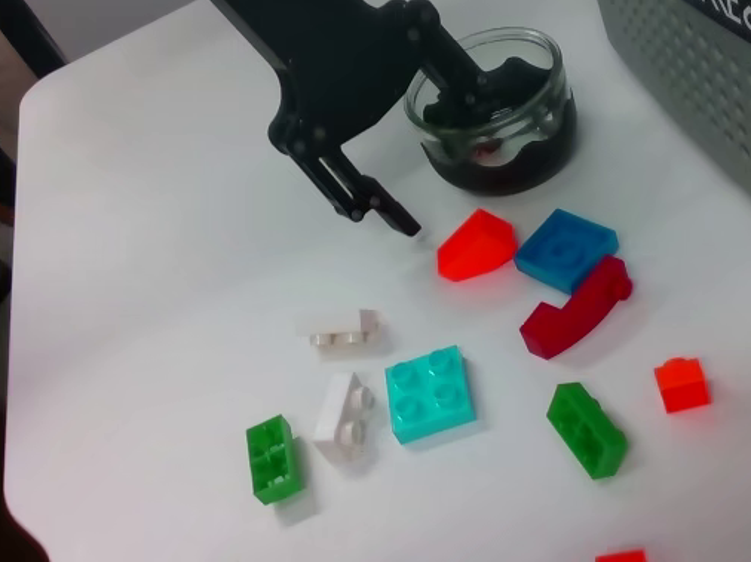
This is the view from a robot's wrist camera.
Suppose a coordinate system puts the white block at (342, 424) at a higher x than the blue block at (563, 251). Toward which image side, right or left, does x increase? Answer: left
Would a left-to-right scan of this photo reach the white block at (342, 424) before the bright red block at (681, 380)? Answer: yes
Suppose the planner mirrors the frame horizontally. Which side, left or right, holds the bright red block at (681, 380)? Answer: left
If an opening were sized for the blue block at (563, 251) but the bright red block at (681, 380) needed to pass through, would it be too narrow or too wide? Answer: too wide
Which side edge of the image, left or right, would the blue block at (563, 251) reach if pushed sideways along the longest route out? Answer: left
